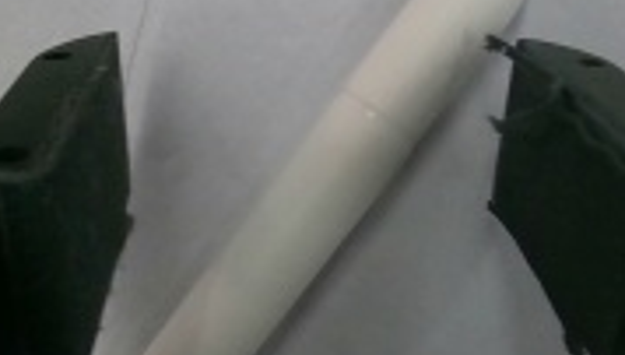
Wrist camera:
* **distance from the surface at x=36, y=230 to the surface at x=556, y=8 (cm):** 8
* **range the surface at x=208, y=353 to the surface at x=142, y=230 (cm):** 2
* **pixel of the white marker pen:** x=310, y=223
